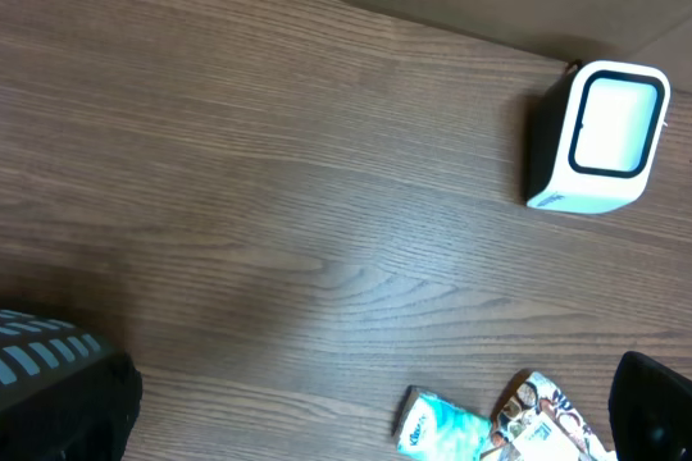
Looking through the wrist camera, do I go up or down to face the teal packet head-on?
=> down
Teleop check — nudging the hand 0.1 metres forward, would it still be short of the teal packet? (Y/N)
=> Y
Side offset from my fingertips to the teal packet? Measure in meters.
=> 0.079 right
